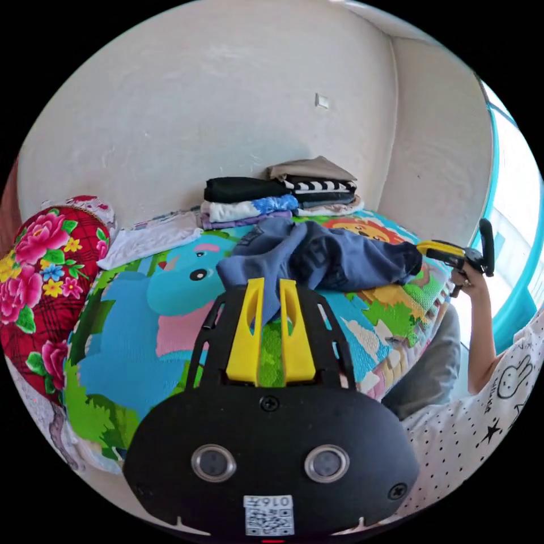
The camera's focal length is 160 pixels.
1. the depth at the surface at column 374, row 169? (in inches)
55.2
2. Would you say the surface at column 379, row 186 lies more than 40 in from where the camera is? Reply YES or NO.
YES
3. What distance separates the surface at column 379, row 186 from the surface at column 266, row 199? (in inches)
72.0
